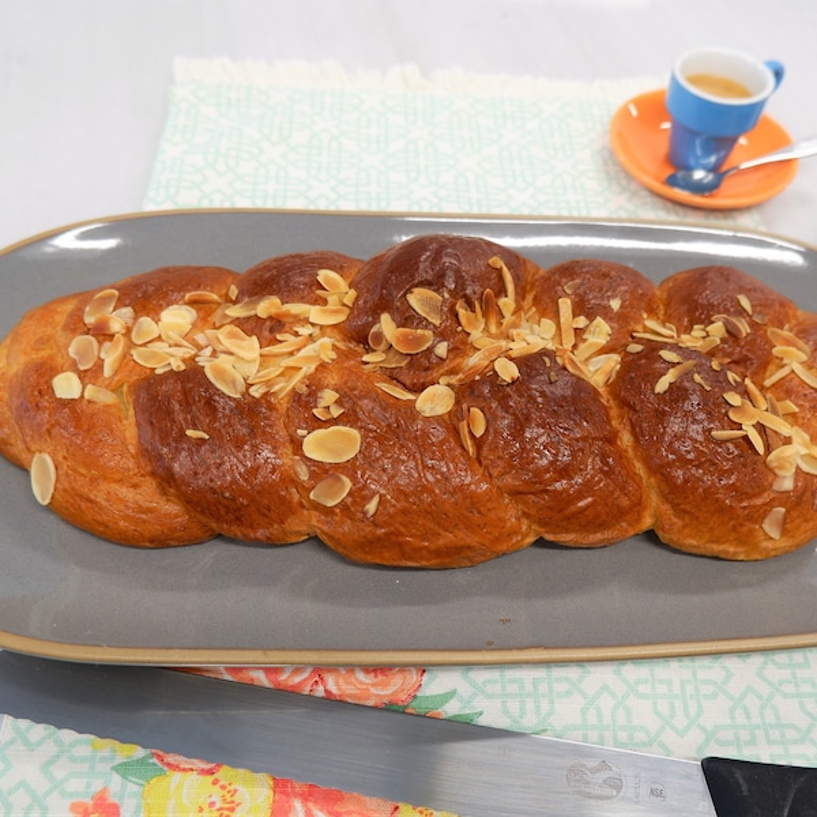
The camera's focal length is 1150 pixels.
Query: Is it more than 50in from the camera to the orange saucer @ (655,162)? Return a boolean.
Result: False
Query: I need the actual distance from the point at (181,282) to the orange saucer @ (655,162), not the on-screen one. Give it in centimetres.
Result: 30.9cm.
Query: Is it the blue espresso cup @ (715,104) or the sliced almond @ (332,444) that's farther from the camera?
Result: The blue espresso cup.
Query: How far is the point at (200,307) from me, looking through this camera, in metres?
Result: 0.519m.
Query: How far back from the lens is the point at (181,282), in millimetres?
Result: 524mm.
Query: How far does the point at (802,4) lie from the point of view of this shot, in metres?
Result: 0.858m.
